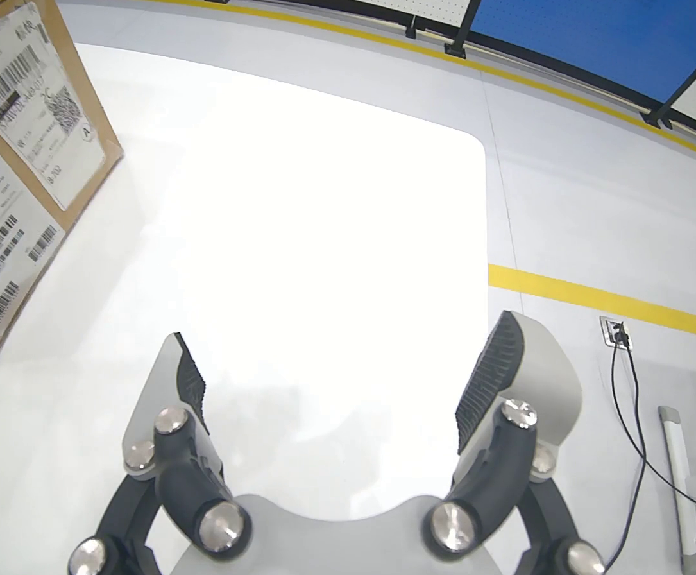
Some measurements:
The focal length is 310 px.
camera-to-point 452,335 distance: 0.267 m
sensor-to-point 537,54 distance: 1.857 m
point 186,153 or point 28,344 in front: Point 28,344
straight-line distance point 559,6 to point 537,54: 0.263 m
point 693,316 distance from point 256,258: 1.774 m
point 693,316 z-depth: 1.180 m
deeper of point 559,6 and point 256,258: Point 559,6
